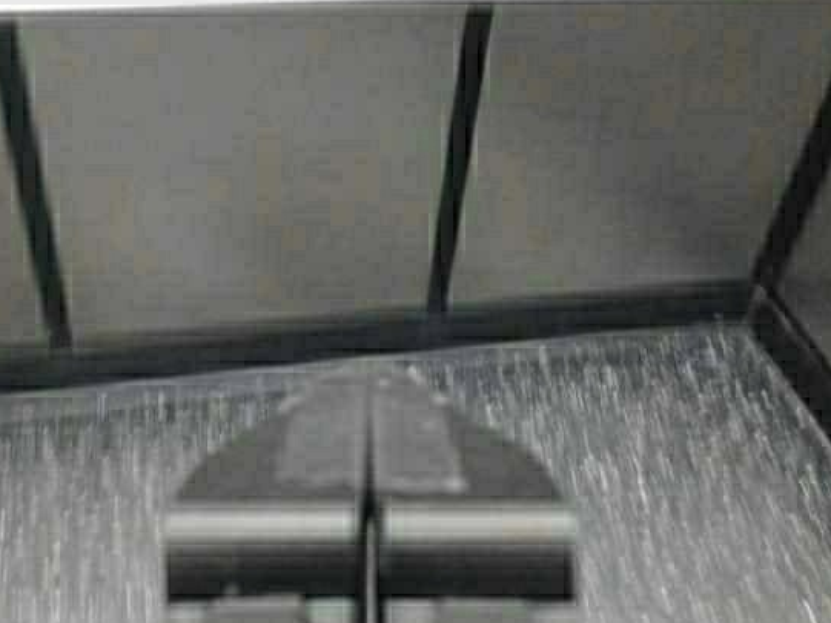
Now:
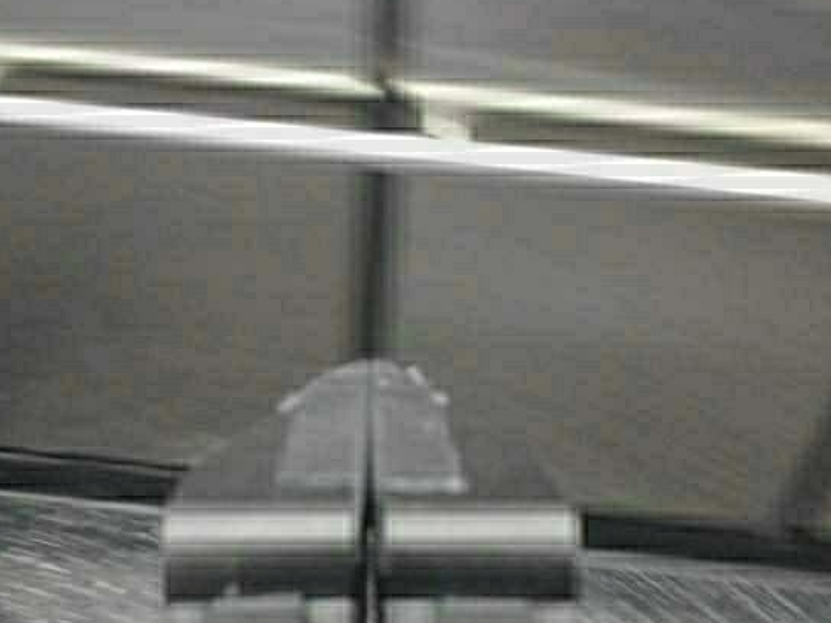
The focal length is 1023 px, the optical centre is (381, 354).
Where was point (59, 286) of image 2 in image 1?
out of view
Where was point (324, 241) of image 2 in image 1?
out of view
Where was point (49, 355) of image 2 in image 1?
out of view
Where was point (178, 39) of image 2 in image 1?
out of view
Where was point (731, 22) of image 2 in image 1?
out of view
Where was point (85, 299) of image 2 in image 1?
out of view
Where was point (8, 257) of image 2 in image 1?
out of view
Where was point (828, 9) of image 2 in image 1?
out of view
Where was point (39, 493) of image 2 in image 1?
out of view
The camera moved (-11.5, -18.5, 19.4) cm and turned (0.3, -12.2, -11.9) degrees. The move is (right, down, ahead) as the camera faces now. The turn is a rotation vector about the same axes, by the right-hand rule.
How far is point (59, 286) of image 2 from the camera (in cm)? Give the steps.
In image 1: out of view, so can't triangulate
Depth by eye ≈ 105.5 cm
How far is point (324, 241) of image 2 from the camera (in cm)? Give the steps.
In image 1: out of view, so can't triangulate
Depth by eye ≈ 99.7 cm
